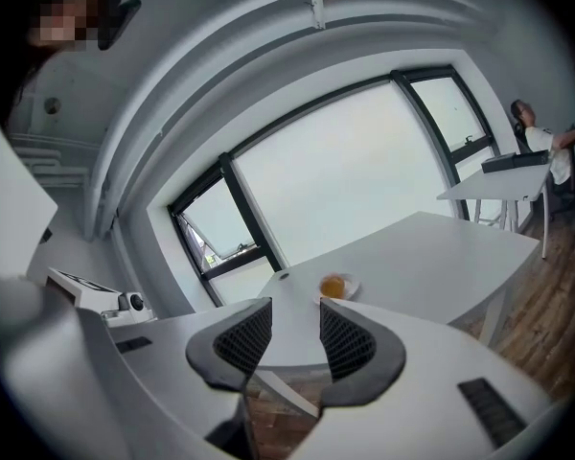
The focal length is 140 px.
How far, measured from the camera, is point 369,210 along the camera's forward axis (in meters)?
1.00

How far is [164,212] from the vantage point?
1295 millimetres

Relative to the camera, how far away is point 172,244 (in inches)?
50.31

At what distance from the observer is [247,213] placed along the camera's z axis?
44.57 inches

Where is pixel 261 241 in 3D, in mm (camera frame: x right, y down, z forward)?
(-211, 89, 1151)

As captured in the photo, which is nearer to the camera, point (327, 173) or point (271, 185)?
point (327, 173)

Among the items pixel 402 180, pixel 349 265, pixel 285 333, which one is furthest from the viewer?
pixel 402 180

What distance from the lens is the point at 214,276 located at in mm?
1392

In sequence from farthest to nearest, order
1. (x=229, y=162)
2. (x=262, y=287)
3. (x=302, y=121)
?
1. (x=262, y=287)
2. (x=229, y=162)
3. (x=302, y=121)

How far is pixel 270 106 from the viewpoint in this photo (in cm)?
79.1

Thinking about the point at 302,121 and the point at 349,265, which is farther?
the point at 302,121

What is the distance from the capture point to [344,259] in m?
0.58

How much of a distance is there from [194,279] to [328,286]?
1.51 metres

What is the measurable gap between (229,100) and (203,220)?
3.885ft

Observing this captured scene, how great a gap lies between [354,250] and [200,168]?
1329 mm

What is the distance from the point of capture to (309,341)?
0.28 metres

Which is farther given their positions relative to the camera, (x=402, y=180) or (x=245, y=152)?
(x=245, y=152)

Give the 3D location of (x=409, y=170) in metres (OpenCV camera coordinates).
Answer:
(0.944, -0.459, 0.859)

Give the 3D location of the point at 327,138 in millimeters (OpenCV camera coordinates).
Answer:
(300, -700, 967)

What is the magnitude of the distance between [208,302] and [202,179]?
1.25 meters

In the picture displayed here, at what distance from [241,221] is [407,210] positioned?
1.48 metres

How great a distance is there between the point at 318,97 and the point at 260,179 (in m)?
0.81

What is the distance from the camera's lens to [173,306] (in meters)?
1.29
